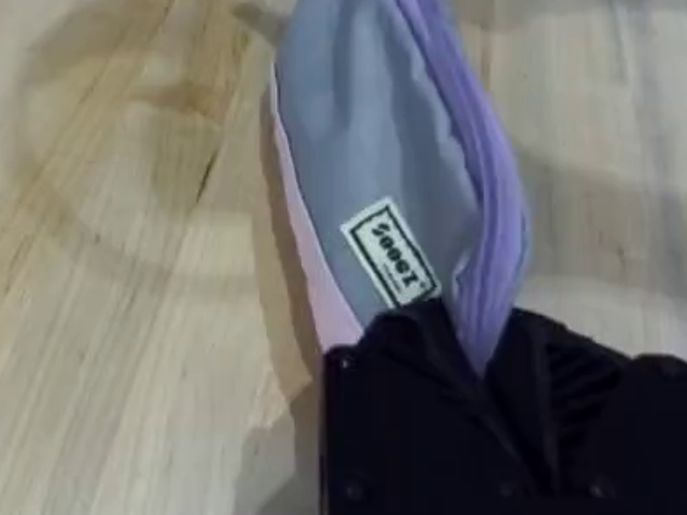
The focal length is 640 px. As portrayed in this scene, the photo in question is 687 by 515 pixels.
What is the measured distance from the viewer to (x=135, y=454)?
224mm

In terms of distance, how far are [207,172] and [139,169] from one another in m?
0.031

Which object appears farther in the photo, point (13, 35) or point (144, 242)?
point (13, 35)

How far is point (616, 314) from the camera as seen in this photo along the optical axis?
0.313 metres

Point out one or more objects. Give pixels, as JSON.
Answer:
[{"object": "pouch", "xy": [391, 160]}]

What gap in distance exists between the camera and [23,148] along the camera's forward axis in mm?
276

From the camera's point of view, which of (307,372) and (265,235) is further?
(265,235)

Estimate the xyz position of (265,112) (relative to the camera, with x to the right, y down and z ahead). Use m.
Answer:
(-0.039, -0.073, 0.322)

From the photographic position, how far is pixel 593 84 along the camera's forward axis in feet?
1.319

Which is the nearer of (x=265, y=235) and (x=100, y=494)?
(x=100, y=494)

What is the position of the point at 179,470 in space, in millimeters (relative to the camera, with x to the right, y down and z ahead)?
(-59, 76, 225)

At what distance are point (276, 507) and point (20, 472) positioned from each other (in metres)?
0.089

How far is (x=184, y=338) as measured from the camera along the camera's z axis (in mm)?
250

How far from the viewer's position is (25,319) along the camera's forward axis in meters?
0.237

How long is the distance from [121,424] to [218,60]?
195 millimetres

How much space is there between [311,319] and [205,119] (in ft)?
0.378

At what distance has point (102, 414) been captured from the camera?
22.7 cm

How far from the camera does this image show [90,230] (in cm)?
26.4
